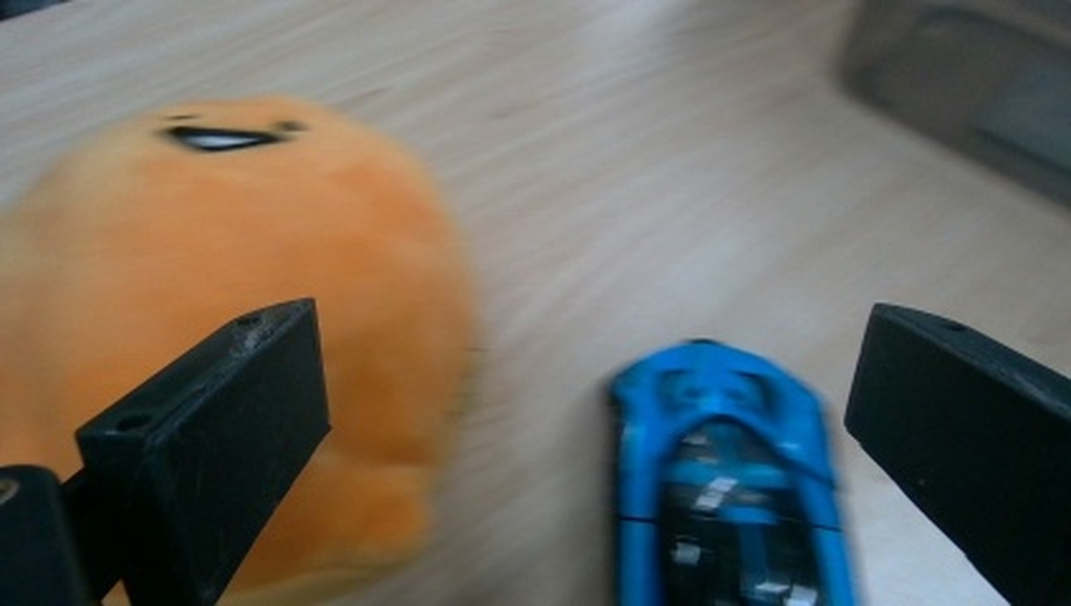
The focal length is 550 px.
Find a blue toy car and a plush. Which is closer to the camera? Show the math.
Blue toy car: at (731, 539), depth ≈ 14.6 cm
Plush: at (233, 208), depth ≈ 12.2 cm
Comparison: 12.2 < 14.6
Answer: plush
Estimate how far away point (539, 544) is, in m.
0.17
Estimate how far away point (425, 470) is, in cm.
14.2
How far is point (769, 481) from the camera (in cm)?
15.6
